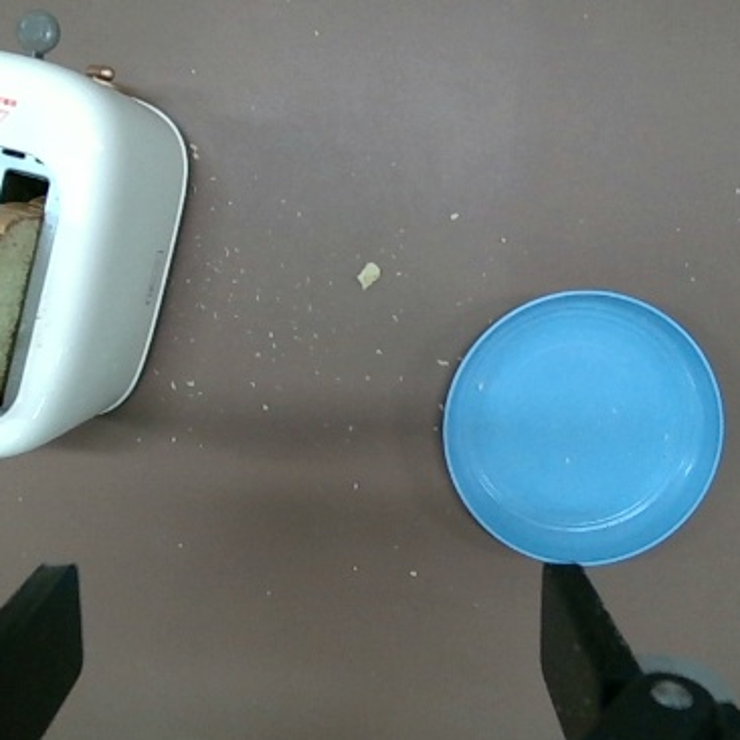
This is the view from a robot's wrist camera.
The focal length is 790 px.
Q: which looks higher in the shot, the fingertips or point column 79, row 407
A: point column 79, row 407
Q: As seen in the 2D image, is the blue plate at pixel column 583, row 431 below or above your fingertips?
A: above
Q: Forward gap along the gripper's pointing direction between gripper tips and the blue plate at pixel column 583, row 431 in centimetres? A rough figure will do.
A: 40 cm
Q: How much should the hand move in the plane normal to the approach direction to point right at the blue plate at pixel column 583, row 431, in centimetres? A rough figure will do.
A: 17 cm right; 8 cm down
